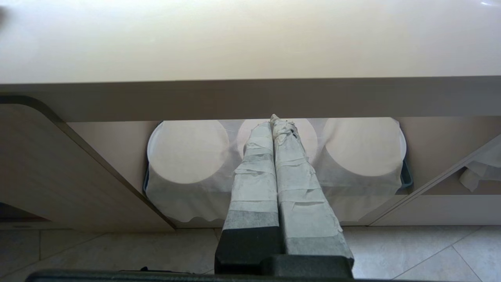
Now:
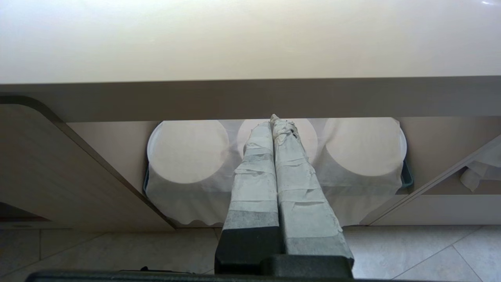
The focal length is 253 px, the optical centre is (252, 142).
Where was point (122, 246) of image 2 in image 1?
[122, 246]
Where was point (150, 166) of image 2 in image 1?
[150, 166]
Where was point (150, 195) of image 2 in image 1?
[150, 195]
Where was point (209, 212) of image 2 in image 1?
[209, 212]
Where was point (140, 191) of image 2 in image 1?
[140, 191]
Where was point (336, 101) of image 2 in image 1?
[336, 101]
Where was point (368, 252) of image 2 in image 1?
[367, 252]
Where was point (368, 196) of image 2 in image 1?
[367, 196]
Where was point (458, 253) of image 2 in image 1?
[458, 253]
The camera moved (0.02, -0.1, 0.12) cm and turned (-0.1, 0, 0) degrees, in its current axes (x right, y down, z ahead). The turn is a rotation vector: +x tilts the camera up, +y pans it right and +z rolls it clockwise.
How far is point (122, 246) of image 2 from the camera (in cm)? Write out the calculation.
Same point in image 1: (122, 246)
Lens distortion: small
Without the rotation = (122, 246) rotated by (0.1, 0, 0) degrees = (122, 245)
Shift in y = 245 - 246 = -1 px, too small to triangulate
Depth by eye ≈ 106.7 cm
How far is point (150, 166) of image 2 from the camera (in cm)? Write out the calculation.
Same point in image 1: (150, 166)
Lens distortion: small
Without the rotation = (150, 166) rotated by (0.1, 0, 0) degrees = (150, 166)
Shift in x = 150 - 150 = 0 px, too small to triangulate
Depth by eye ≈ 72.4 cm
